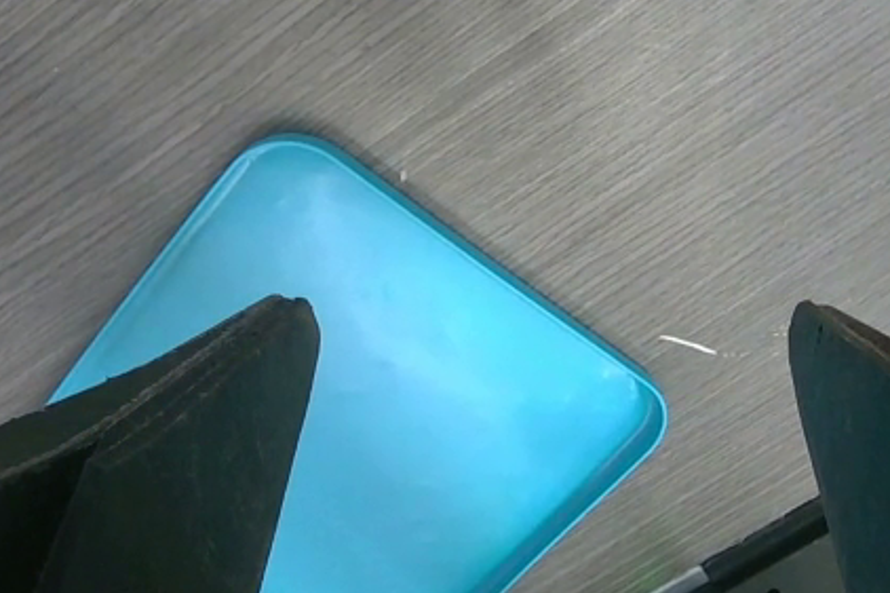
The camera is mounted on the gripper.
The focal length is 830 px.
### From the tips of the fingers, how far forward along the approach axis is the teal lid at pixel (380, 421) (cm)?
5.7

